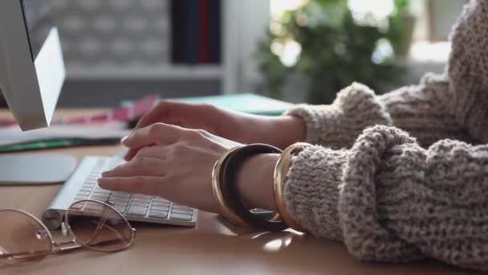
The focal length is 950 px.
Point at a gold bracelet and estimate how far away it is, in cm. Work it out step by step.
Position in the image: (281, 182)
Endpoints: (284, 221), (286, 148)
Size in the image = √((286 − 284)² + (221 − 148)²) = 73 px
True size ≈ 6.0 cm
Distance = focal length × true size / size in the image = 950 × 6.0 / 73 = 78.1 cm
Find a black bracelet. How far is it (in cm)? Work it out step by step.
Position in the image: (233, 190)
Endpoints: (238, 149), (255, 227)
Size in the image = √((255 − 238)² + (227 − 149)²) = 80 px
True size ≈ 6.7 cm
Distance = focal length × true size / size in the image = 950 × 6.7 / 80 = 79.6 cm
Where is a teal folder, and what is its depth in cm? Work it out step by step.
Position in the image: (241, 103)
Endpoints: (123, 103), (290, 106)
Size in the image = √((290 − 123)² + (106 − 103)²) = 167 px
True size ≈ 23.4 cm
Distance = focal length × true size / size in the image = 950 × 23.4 / 167 = 133.1 cm
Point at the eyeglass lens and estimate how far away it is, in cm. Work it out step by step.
Position in the image: (99, 226)
Endpoints: (67, 211), (131, 241)
Size in the image = √((131 − 67)² + (241 − 211)²) = 71 px
True size ≈ 5.8 cm
Distance = focal length × true size / size in the image = 950 × 5.8 / 71 = 77.6 cm
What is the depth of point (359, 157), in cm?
72.6
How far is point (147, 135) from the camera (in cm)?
90.0
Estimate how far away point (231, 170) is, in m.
0.802
